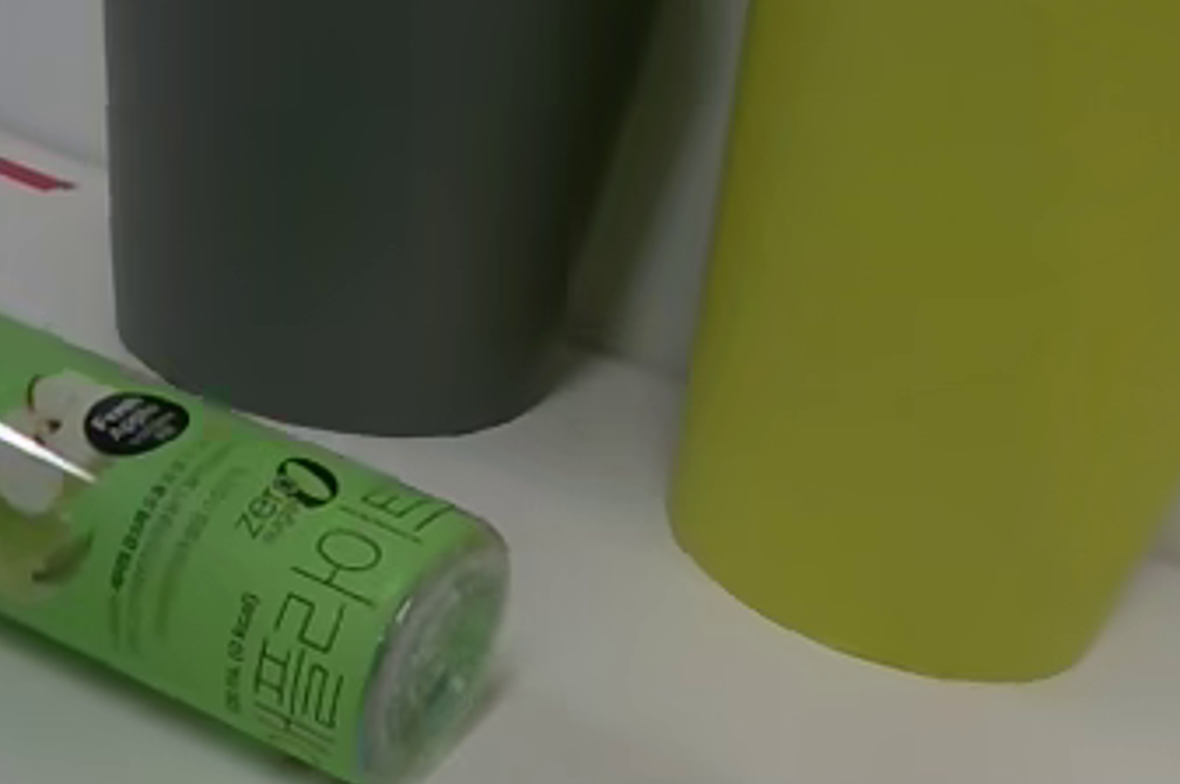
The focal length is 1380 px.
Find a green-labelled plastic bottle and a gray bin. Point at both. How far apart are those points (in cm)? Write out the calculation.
Green-labelled plastic bottle: pixel (288, 596), depth ≈ 27.4 cm
Gray bin: pixel (383, 5), depth ≈ 39.0 cm
Offset in the image plane ≈ 16.6 cm
Depth offset = 39.0 - 27.4 = 11.6 cm
Straight-line distance = √(offset in the image plane² + depth offset²) = √(16.6² + 11.6²) = 20.3 cm
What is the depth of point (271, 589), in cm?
27.4
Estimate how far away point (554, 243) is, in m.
0.47
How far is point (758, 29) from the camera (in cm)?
38.5
